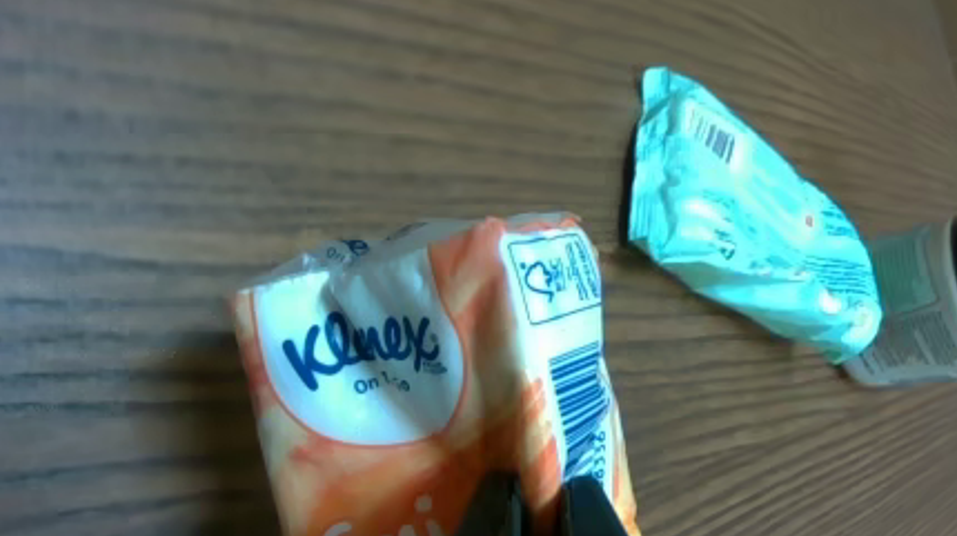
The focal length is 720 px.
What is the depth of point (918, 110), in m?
0.51
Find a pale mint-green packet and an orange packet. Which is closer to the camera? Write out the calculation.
Pale mint-green packet: at (737, 225), depth: about 23.9 cm
Orange packet: at (419, 334), depth: about 9.5 cm
Depths: 9.5 < 23.9
Closer: orange packet
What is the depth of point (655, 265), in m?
0.24
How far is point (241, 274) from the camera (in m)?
0.14
